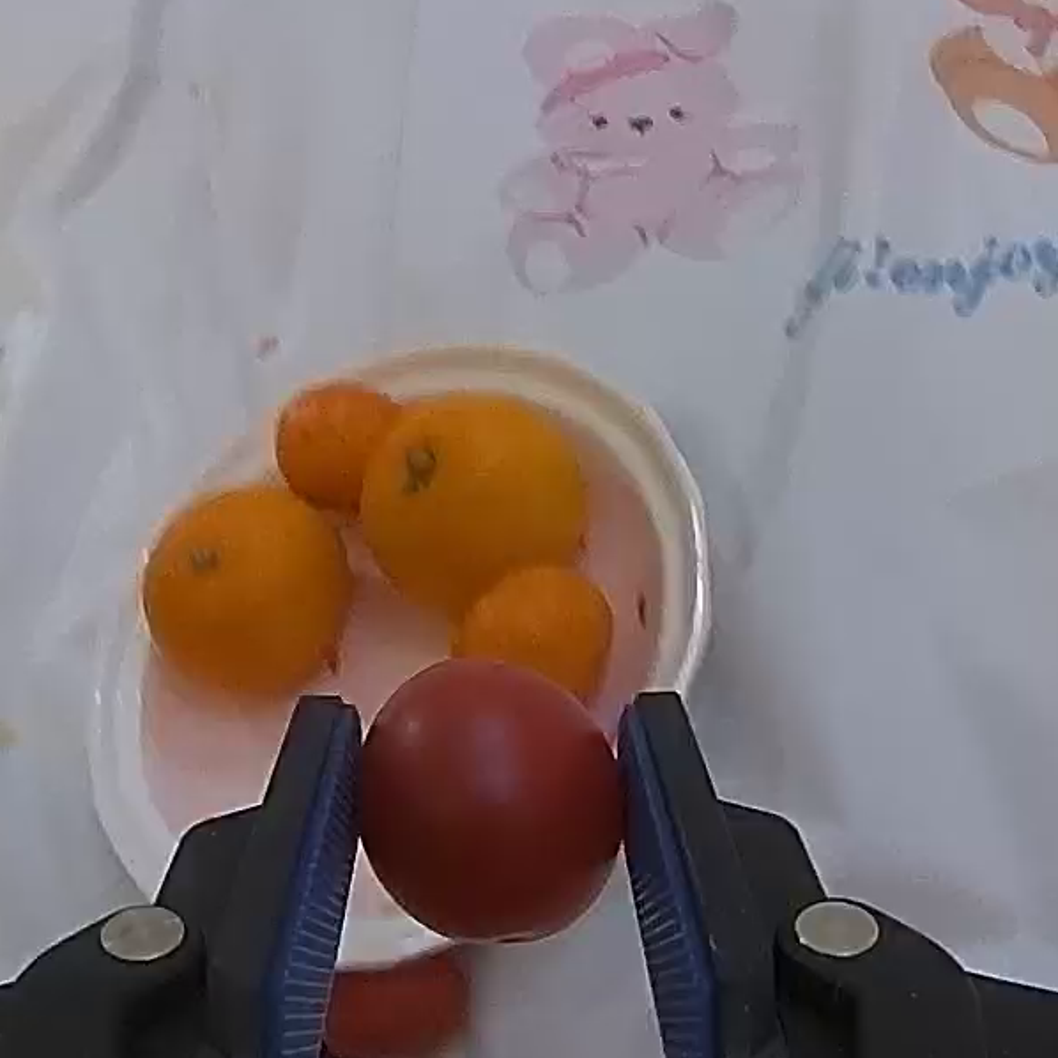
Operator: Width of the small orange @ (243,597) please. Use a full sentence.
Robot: Width-wise, the small orange @ (243,597) comes in at 0.061 m.
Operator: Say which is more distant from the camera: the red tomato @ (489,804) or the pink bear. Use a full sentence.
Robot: Looking at the red tomato @ (489,804) and the pink bear, the one further back is the pink bear.
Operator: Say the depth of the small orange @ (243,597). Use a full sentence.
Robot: From where the picture was taken, the small orange @ (243,597) is about 0.299 m away.
